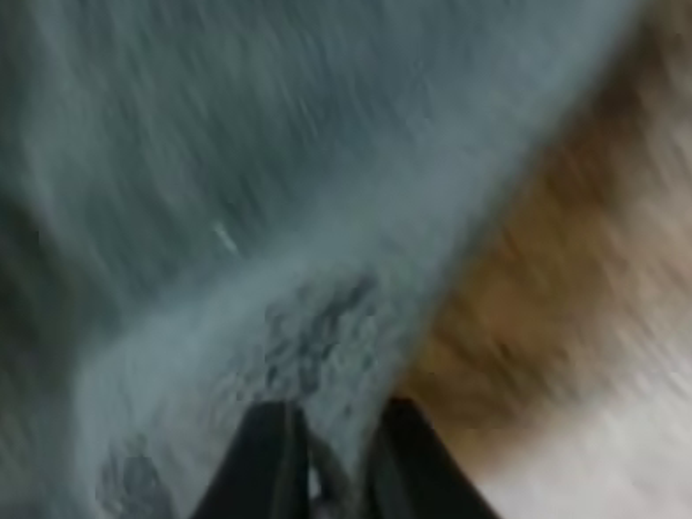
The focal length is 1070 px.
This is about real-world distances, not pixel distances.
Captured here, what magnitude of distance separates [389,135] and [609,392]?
0.063 meters

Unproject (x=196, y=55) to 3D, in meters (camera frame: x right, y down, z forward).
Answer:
(-0.033, -0.046, 0.238)

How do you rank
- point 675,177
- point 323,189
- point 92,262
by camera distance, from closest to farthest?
point 675,177, point 323,189, point 92,262

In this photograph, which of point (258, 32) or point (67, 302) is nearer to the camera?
point (258, 32)

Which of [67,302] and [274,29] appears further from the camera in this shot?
[67,302]

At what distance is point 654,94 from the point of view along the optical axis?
0.177 metres

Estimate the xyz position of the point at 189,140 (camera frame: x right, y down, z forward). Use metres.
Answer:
(-0.036, -0.028, 0.246)

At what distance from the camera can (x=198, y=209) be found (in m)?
0.250

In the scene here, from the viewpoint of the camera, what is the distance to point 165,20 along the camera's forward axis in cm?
24.1

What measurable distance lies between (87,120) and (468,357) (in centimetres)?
11.7

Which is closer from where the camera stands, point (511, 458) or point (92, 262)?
point (511, 458)

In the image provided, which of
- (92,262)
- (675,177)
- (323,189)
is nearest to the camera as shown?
(675,177)

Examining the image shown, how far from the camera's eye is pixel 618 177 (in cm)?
18.4

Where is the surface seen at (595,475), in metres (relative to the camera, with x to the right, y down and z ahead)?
(0.046, 0.040, 0.204)

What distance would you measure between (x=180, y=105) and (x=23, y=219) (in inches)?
3.09

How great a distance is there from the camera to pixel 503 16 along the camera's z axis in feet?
0.626

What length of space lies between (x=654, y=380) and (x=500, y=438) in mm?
35

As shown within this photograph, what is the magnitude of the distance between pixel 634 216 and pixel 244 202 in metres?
0.091

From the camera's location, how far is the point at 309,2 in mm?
217

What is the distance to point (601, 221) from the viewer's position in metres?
0.188

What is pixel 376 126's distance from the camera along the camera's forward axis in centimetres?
21.2

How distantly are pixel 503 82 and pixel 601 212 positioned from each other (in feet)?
0.093

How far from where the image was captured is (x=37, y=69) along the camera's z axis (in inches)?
10.89
